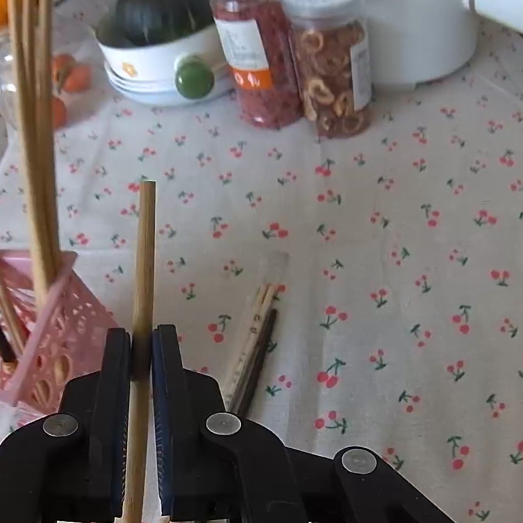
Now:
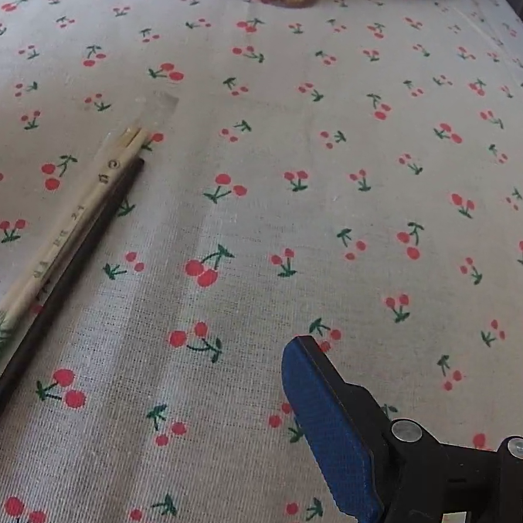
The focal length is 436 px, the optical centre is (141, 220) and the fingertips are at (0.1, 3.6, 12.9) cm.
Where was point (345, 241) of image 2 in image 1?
[416, 334]
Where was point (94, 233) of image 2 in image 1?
[256, 368]
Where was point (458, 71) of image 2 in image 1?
[489, 150]
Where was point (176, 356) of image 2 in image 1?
[320, 434]
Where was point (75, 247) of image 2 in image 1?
[246, 380]
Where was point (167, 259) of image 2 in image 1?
[305, 375]
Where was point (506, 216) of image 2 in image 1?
out of view
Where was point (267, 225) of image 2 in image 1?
[364, 336]
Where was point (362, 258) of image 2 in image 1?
[429, 343]
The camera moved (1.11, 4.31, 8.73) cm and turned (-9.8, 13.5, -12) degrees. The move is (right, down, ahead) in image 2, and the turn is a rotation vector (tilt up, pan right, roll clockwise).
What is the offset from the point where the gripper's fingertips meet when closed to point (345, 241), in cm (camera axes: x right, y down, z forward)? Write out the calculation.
Match in image 1: (416, 334)
Lens distortion: too large to triangulate
Depth ≈ 15.3 cm
Right of the camera ≈ 7.7 cm
Down from the camera ≈ 0.8 cm
Offset = (right, down, depth) − fingertips = (7.7, 0.8, 15.3) − (0.1, 3.6, 12.9) = (7.6, -2.8, 2.4) cm
Between the fingers? no
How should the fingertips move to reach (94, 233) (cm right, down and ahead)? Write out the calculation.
Match in image 1: (256, 368)
Lens distortion: too large to triangulate
Depth ≈ 16.1 cm
Right of the camera = (x − centre x) × depth ÷ focal length = (94 − 141) × 16.1 ÷ 436 = -1.7 cm
Down from the camera = (y − centre y) × depth ÷ focal length = (233 − 220) × 16.1 ÷ 436 = 0.5 cm
Offset = (right, down, depth) − fingertips = (-1.7, 0.5, 16.1) − (0.1, 3.6, 12.9) = (-1.8, -3.1, 3.2) cm
Between the fingers? no
